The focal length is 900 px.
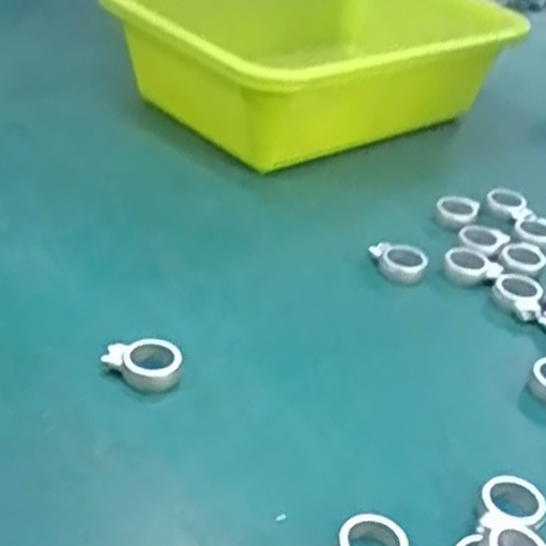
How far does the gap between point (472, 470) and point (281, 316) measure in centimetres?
12.6

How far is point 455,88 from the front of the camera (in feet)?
2.11

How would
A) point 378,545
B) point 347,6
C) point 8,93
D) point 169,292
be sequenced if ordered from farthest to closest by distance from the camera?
point 347,6, point 8,93, point 169,292, point 378,545

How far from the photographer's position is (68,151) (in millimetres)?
577

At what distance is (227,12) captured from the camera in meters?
0.72

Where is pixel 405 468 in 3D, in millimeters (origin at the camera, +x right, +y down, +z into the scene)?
(56, 82, 371)

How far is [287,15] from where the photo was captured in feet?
2.49

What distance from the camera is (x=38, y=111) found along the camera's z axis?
61.9 centimetres

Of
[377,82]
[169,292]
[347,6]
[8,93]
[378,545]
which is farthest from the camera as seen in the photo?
[347,6]

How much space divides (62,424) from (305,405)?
0.342ft

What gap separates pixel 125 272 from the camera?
0.46 m

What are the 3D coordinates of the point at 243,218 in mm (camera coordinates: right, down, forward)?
(-17, -32, 539)

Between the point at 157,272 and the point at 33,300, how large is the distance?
63mm

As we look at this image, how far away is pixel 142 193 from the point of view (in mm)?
542

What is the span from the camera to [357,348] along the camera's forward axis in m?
0.44

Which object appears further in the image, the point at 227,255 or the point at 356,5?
the point at 356,5

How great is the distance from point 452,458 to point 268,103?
0.836 feet

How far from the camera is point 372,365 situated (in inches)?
16.88

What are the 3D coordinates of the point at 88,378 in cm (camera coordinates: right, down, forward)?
(-8.2, 4.7, 39.7)

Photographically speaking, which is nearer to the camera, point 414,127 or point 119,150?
point 119,150

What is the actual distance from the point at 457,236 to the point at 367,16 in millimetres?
340

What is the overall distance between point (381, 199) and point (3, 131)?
245 millimetres

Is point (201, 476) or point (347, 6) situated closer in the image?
point (201, 476)
